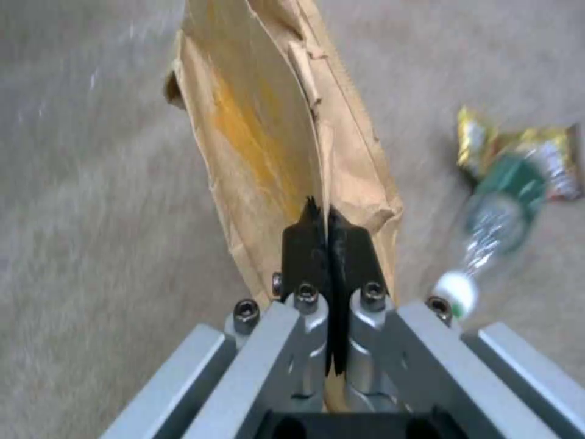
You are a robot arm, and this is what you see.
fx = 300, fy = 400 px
Could you check which is nearer to the camera, the surface at [113, 43] or the surface at [390, 72]? Answer in JSON.
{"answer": "surface at [113, 43]"}
distance the surface at [25, 410] and the surface at [510, 208]
Give it in meters. Answer in JSON.
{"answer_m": 0.395}
How far from the camera would you say the surface at [510, 208] is, in meters? Answer in JSON.
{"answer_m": 0.274}
Any idea how far the surface at [390, 72] is from the surface at [113, 43], in meters? Answer in JSON.
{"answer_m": 0.339}
From this vantage point, how far off is the surface at [74, 230], in meters? Answer in JSON.
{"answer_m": 0.237}
So how far away from us is the surface at [25, 410] in this picture, in meters? Answer in JSON.
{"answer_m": 0.188}
